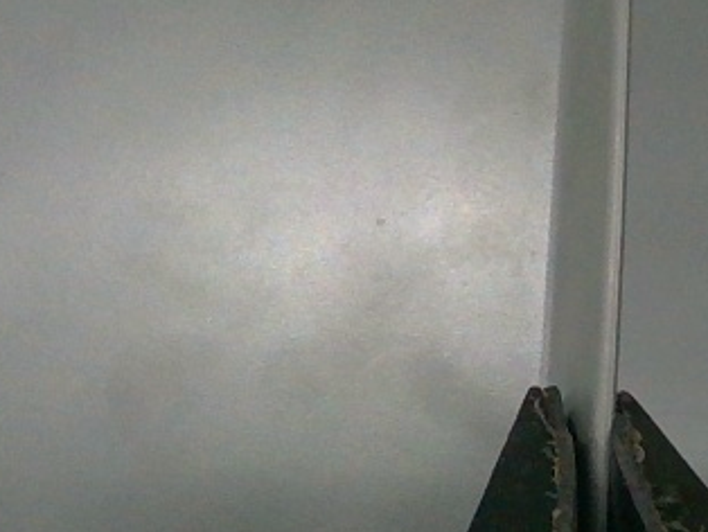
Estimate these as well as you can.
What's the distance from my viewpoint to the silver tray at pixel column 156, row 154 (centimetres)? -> 12.9 centimetres or so.
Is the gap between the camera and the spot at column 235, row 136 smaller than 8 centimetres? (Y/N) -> N
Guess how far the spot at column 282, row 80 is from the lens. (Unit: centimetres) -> Estimated at 12.6 centimetres.
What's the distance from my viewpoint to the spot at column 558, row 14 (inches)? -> That's 4.5 inches.
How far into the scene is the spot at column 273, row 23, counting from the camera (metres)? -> It's roughly 0.129 metres from the lens.
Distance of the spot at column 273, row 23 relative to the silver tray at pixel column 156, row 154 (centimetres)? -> Best guess: 2.4 centimetres.
